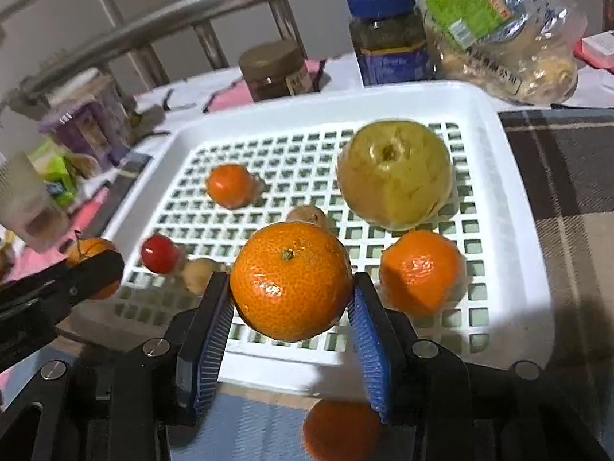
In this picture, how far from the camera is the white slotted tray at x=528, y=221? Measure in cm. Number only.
16.4
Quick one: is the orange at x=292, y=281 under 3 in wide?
yes
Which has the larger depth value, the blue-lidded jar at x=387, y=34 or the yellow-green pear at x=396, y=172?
blue-lidded jar
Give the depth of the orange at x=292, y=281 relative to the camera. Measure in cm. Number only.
10.1
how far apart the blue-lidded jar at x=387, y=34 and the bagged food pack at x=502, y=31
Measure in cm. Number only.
11.2
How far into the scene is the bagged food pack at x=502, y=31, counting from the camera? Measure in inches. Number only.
10.0
